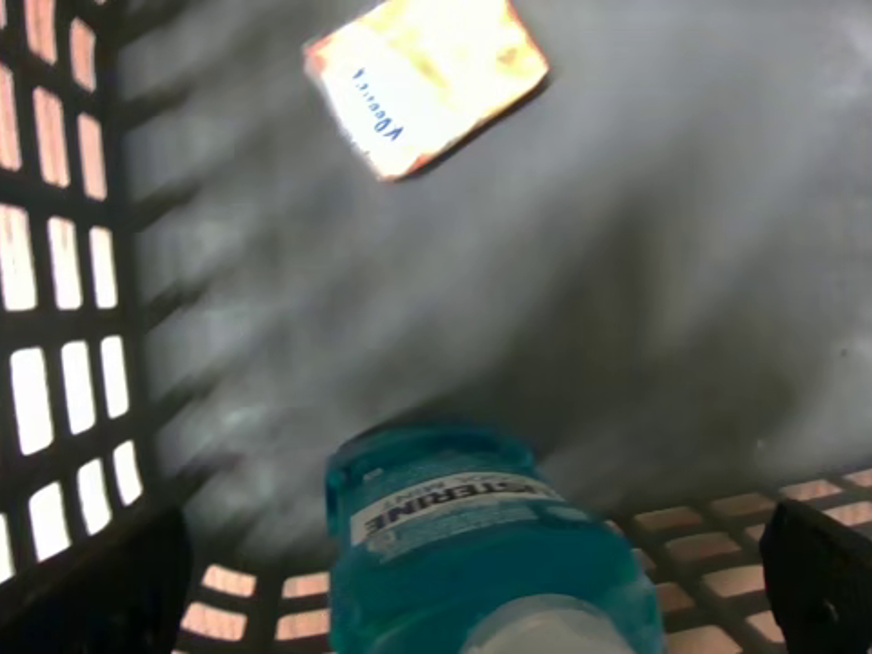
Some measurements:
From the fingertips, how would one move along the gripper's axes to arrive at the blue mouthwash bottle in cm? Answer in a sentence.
The move that takes the tool tip to the blue mouthwash bottle, in its own frame, is 0.3 centimetres to the right, 1.9 centimetres down and 1.0 centimetres forward.
